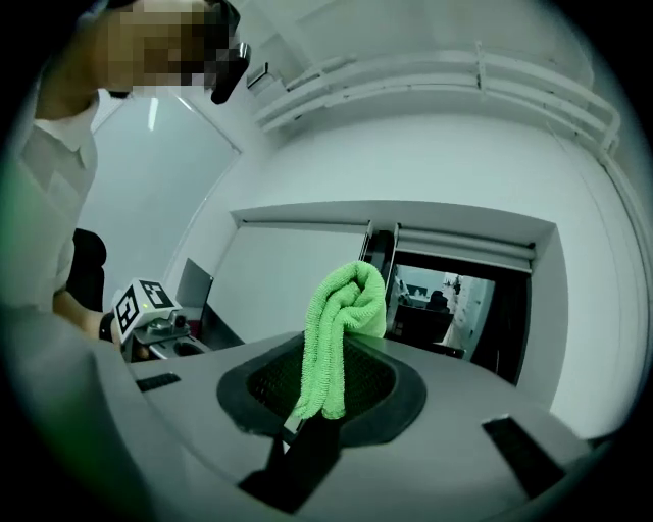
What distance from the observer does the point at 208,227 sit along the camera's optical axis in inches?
46.71

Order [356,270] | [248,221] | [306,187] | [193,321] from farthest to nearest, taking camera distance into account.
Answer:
[248,221] > [306,187] > [193,321] > [356,270]

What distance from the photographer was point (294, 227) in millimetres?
1028

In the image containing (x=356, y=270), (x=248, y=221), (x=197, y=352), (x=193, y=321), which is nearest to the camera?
(x=356, y=270)

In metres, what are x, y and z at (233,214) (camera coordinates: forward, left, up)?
(1.352, 0.921, 0.430)

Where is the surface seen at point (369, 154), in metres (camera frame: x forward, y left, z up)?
(0.805, -0.259, 0.624)

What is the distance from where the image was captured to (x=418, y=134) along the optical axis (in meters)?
0.720

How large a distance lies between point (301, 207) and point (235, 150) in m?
1.169

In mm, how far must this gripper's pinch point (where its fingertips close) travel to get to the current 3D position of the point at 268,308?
837

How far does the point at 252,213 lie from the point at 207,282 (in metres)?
0.766

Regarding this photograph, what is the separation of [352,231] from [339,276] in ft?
2.434

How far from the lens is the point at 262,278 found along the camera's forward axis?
955 mm

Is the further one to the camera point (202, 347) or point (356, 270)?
point (202, 347)

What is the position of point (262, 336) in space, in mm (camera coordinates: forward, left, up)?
(775, 360, -444)

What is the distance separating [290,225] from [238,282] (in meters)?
0.579

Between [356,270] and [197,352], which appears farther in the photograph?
[197,352]

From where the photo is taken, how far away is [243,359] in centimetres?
6.1

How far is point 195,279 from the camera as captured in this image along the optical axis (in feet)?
2.347

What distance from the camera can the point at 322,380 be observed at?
0.308 ft

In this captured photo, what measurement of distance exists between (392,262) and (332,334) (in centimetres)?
68.5

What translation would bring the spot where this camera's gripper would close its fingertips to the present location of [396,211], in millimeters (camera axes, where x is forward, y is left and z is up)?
(541, -323, 265)

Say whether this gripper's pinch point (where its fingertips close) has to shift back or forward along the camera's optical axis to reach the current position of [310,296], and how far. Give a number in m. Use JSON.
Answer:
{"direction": "forward", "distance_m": 0.654}

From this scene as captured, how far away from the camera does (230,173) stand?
1256mm

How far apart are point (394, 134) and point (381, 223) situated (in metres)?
0.667

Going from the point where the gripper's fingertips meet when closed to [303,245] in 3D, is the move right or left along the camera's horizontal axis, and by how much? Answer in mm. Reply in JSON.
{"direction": "left", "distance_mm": 134}

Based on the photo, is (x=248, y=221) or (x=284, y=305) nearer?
(x=284, y=305)

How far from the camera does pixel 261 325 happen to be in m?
0.809
